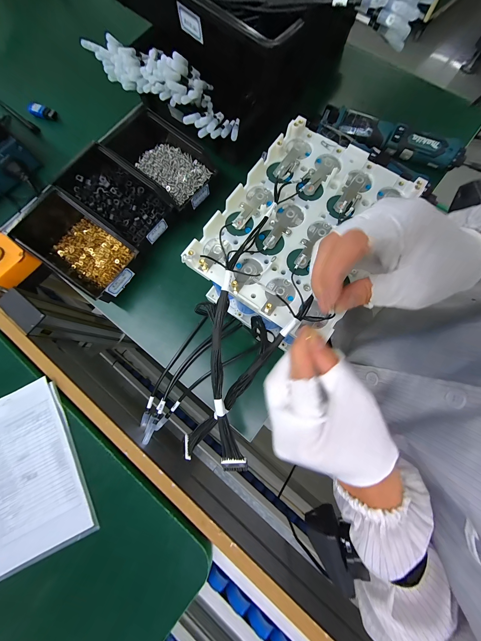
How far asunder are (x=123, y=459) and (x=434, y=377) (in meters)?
0.406

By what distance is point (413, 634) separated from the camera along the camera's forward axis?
0.568 ft

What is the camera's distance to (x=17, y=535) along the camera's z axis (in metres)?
0.293

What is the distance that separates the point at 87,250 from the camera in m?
0.403

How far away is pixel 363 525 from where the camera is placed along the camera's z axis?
188 mm

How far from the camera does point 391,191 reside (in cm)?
25.9

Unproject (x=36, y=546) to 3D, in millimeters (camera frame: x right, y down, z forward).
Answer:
(-259, 287, 290)

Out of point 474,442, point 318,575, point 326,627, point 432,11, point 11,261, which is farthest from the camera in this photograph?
point 432,11

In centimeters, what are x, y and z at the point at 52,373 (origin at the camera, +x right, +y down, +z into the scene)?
(-27.9, 7.8, 33.6)

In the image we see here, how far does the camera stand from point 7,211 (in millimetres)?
452

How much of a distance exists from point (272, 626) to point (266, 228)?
490 millimetres

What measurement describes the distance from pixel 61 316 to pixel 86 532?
1.050 ft

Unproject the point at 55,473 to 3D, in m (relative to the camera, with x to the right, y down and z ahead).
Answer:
(-0.247, 0.204, 0.304)

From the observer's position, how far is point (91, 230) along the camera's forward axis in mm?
409

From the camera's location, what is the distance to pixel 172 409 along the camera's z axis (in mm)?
364

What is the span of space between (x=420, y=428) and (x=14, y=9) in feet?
4.318

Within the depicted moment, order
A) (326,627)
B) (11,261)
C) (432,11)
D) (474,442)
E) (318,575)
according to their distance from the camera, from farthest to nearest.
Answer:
(432,11) > (11,261) > (318,575) > (326,627) > (474,442)

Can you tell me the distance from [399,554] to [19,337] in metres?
0.521

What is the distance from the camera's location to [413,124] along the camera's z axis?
52.3 cm

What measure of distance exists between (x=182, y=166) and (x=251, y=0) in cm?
25.9

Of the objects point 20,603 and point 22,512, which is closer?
point 22,512

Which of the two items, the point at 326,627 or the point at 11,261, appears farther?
the point at 11,261

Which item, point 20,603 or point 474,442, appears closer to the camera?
point 474,442
